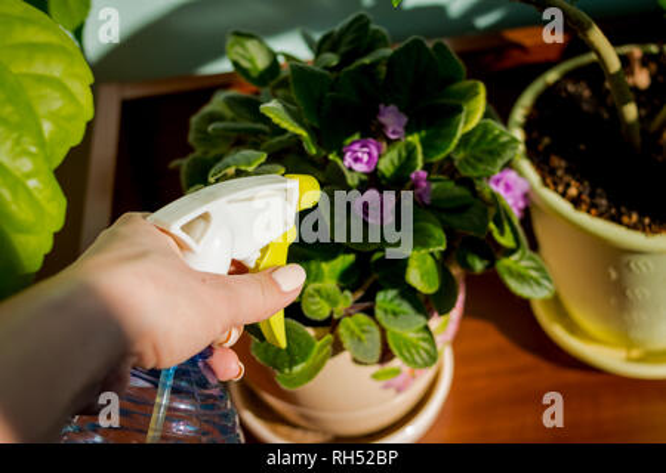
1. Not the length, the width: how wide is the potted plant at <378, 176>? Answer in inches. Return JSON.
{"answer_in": 10.7}
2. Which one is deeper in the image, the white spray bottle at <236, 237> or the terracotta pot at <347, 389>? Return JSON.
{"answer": "terracotta pot"}
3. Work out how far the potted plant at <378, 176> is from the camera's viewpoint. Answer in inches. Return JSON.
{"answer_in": 24.7}
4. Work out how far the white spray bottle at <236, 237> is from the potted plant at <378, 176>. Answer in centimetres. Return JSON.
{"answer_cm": 18.4}
